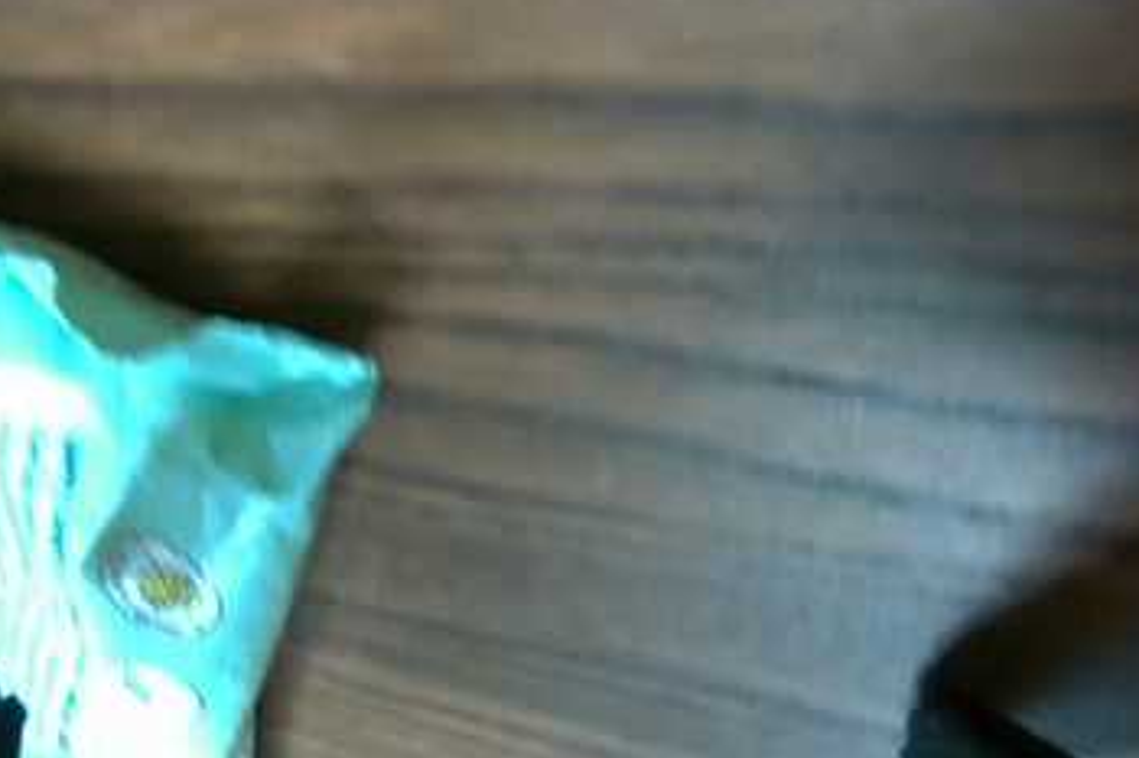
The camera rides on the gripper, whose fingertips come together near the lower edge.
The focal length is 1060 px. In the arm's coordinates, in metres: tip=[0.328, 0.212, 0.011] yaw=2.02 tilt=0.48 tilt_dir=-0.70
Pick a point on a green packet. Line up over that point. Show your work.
Green packet: at (40, 450)
Going straight down, the gripper lands at: (571, 592)
Gap right in the image ≈ -0.046 m
Gap up in the image ≈ 0.018 m
Image right, in the arm's axes = (cos(yaw), sin(yaw)) = (cos(2.02), sin(2.02)) = (-0.434, 0.901)
Image up, in the arm's axes = (-sin(yaw), cos(yaw)) = (-0.901, -0.434)
Move = gap right · image right + gap up · image up = -0.046 · (-0.434, 0.901) + 0.018 · (-0.901, -0.434) = (0.004, -0.049) m
New position = tip + move = (0.328, 0.212) + (0.004, -0.049) = (0.332, 0.163) m
Distance to move = √(0.004² + (-0.049)²) = 0.049 m
Already lined up (within 0.02 m)? 0.049 ≥ 0.02, so no
